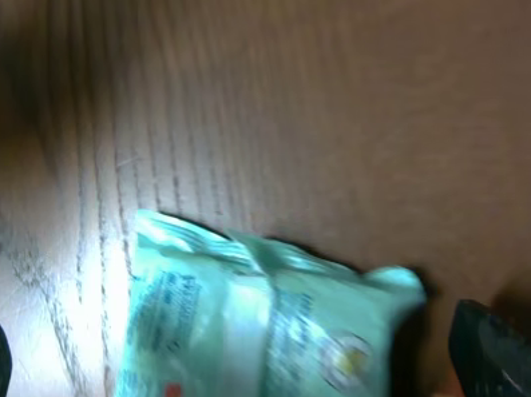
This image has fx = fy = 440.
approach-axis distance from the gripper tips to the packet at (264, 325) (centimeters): 0.9
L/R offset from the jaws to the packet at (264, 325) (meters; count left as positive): -0.011
